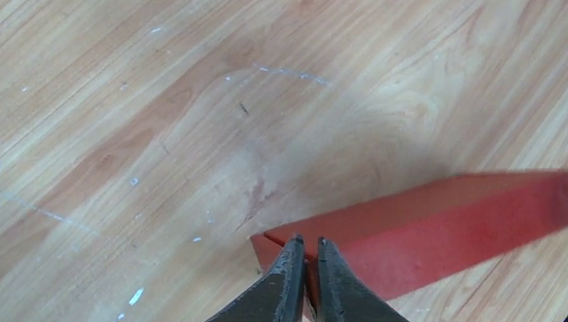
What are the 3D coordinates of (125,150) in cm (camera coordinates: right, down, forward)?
(-7.4, -0.4, 21.6)

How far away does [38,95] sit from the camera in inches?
8.23

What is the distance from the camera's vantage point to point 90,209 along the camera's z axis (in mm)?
208

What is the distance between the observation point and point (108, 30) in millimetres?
220

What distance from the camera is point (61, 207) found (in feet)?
0.674

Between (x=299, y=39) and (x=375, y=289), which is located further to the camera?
(x=299, y=39)

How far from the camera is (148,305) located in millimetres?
210

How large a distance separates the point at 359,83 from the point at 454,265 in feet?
0.411

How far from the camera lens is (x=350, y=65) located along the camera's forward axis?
0.830 ft

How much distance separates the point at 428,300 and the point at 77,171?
0.198m

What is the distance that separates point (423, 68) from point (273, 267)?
193 mm

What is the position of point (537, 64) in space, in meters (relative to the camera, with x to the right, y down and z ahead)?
(0.170, -0.065, 0.291)

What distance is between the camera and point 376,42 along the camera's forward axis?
0.259 m

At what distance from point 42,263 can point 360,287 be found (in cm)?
16.2

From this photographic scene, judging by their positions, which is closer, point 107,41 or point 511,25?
point 107,41

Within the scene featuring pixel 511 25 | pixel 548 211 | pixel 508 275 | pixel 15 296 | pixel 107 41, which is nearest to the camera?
pixel 548 211

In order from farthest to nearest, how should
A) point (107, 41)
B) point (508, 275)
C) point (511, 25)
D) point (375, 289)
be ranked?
point (511, 25) → point (508, 275) → point (107, 41) → point (375, 289)

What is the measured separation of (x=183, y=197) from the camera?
0.722 feet

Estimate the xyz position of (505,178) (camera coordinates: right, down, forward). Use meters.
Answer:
(0.107, 0.008, 0.207)

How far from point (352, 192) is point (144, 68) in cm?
12.3

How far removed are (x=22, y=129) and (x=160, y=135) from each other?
5.8 cm

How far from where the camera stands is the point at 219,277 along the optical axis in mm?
220
